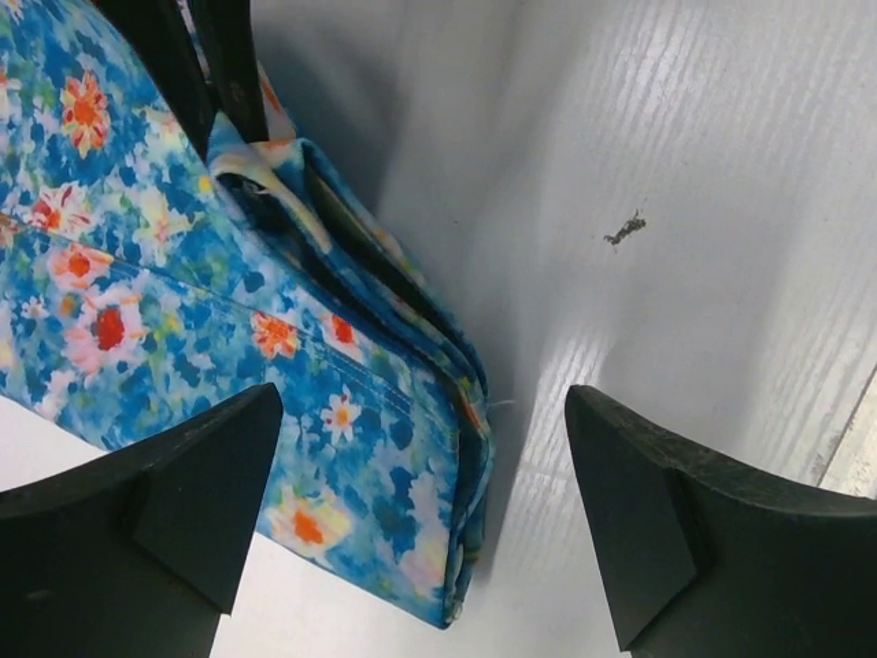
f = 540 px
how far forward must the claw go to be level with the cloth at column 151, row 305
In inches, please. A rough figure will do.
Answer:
3 in
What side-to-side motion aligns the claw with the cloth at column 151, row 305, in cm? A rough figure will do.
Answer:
Left: 12 cm
